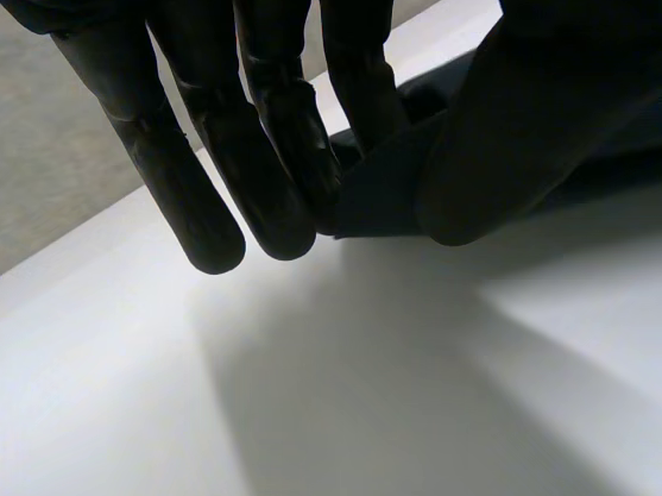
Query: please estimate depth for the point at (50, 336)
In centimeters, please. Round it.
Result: ~29 cm
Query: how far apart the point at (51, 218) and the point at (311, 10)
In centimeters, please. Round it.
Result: ~38 cm
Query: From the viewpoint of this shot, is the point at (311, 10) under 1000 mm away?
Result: yes
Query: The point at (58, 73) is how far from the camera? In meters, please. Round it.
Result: ~0.47 m
